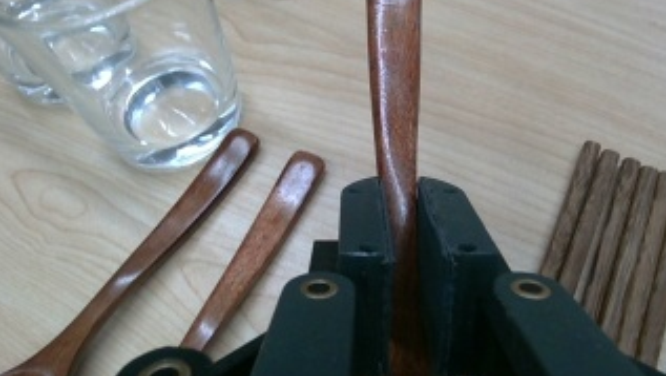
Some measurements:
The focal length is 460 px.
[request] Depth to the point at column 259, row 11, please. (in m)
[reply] 0.260m.
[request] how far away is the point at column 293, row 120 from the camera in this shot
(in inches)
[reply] 8.6in.
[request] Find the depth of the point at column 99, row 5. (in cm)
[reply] 20.3cm.
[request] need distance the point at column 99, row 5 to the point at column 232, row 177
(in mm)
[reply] 95mm.
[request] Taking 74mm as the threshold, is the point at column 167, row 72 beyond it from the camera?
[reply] Yes.
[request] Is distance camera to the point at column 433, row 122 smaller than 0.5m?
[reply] Yes.
